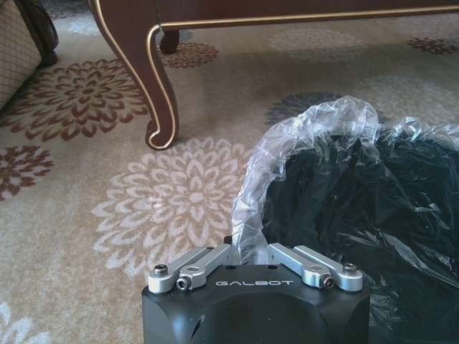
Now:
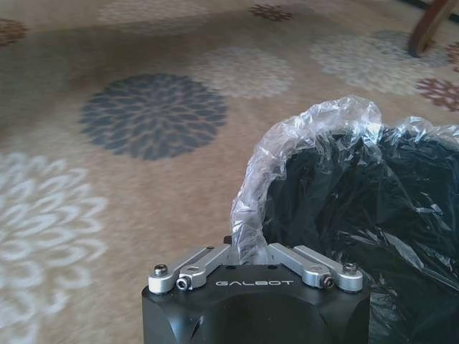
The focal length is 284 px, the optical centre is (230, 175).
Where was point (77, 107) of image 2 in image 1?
[262, 111]
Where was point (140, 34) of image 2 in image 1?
[306, 59]
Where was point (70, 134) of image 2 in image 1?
[260, 131]
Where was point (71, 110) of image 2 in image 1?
[258, 114]
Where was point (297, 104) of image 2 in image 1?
out of view
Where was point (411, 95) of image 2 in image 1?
out of view
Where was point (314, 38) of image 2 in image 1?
out of view
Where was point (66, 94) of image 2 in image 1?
[253, 101]
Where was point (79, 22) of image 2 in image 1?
[256, 48]
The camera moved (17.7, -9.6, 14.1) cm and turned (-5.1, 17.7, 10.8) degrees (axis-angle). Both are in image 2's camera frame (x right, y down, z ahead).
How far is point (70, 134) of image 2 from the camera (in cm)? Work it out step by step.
Match in image 1: (260, 131)
Lens distortion: small
With the camera's turn undone = (260, 131) rotated by (5.1, -17.7, -10.8) degrees = (160, 107)
Parallax in x = 160 - 70 = 90 px
Pixels from centre = 160 - 230 = -70 px
Depth = (focal length · move right - pixels from centre · move ahead) / parallax = (284 · 17.7 - (-70) · 14.1) / 90 = (5026.8 - (-987)) / 90 = 6013.8 / 90 = 66.8 cm
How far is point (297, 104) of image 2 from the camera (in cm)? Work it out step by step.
Match in image 1: out of view, so can't triangulate
Depth by eye ≈ 81.8 cm
